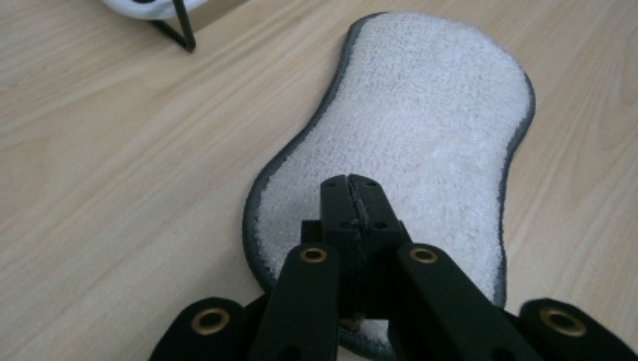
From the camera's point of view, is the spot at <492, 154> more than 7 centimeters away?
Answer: Yes
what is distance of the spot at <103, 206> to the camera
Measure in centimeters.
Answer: The camera is 12.4 centimeters from the spot at <103, 206>.
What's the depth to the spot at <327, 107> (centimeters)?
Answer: The spot at <327, 107> sits about 15.3 centimeters away.
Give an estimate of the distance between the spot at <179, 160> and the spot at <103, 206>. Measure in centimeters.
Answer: roughly 3.3 centimeters
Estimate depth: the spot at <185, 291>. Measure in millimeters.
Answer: The camera is 116 millimeters from the spot at <185, 291>.
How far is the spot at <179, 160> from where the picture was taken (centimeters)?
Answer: That's 13.6 centimeters.
